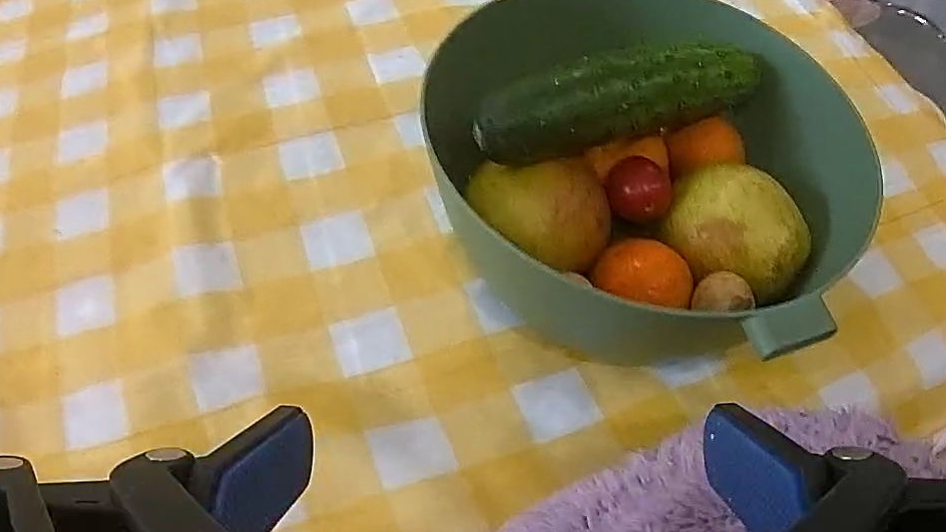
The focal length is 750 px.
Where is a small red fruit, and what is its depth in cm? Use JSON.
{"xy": [638, 186], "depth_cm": 34.5}
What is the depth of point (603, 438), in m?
0.311
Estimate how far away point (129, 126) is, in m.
0.360
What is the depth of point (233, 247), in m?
0.339
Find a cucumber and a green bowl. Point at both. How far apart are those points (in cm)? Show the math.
Cucumber: pixel (618, 101), depth ≈ 31.9 cm
Green bowl: pixel (834, 131), depth ≈ 34.4 cm
Difference in the image plane ≈ 11.4 cm
Depth difference = 34.4 - 31.9 = 2.5 cm
Total distance = sqrt(difference in the image plane^2 + depth difference^2) = sqrt(11.4^2 + 2.5^2) = 11.7 cm
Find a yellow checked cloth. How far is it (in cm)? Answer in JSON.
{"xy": [102, 171], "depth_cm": 34.5}
